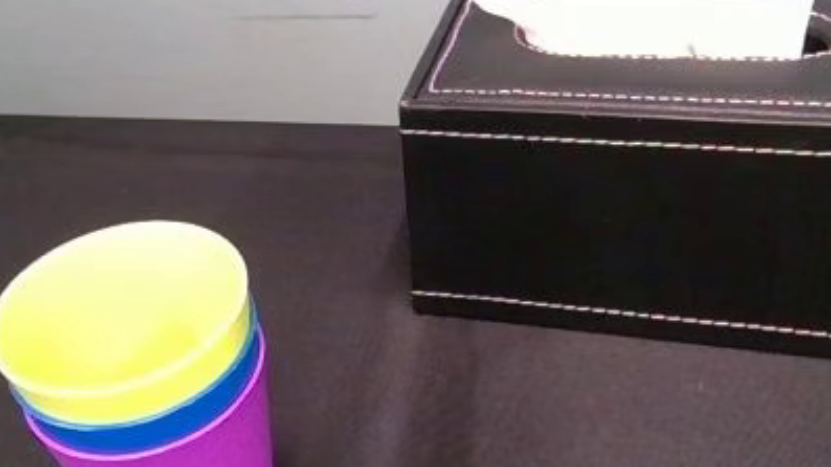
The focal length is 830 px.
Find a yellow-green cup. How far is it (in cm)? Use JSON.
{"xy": [124, 321], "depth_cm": 23.2}
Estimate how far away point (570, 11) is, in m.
0.305
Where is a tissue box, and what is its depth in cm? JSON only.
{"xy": [813, 204], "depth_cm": 25.9}
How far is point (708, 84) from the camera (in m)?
0.267
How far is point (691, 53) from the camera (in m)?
0.285
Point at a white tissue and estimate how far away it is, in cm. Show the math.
Position in the image: (603, 15)
Edge pixels: (492, 13), (808, 20)
Size in the image = √((808 - 492)² + (20 - 13)²) = 316 px
Physical size ≈ 10.8 cm
Depth = focal length · physical size / size in the image = 830 · 10.8 / 316 = 28.4 cm
